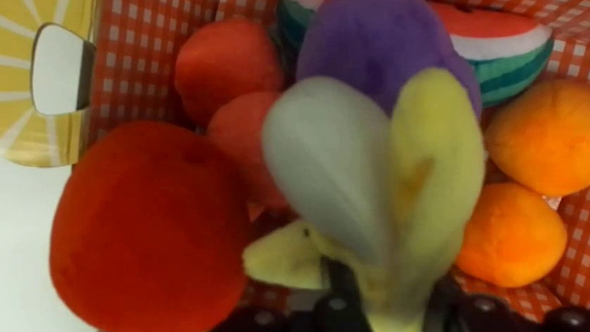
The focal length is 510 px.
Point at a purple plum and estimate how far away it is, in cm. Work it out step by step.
Pixel: (386, 33)
Opposite edges: (313, 20), (476, 81)
Apparent size = √((476 − 313)² + (81 − 20)²) = 174 px
Actual size ≈ 6.6 cm
Depth = focal length × actual size / apparent size = 510 × 6.6 / 174 = 19.3 cm
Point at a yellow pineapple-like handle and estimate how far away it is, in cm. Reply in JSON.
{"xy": [0, 68], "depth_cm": 19.3}
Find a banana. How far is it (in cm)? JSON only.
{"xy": [333, 161], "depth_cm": 14.3}
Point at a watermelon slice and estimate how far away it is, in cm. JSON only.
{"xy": [506, 47], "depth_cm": 22.9}
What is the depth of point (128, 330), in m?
0.18
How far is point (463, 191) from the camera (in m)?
0.14
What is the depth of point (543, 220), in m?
0.25
